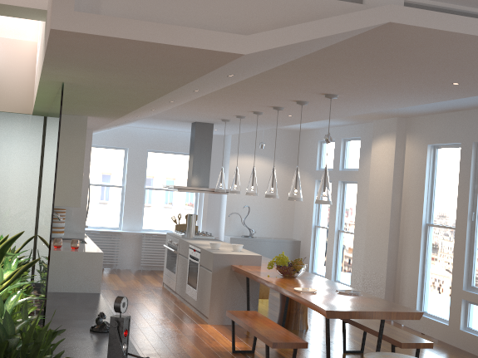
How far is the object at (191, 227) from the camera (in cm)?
1049.0
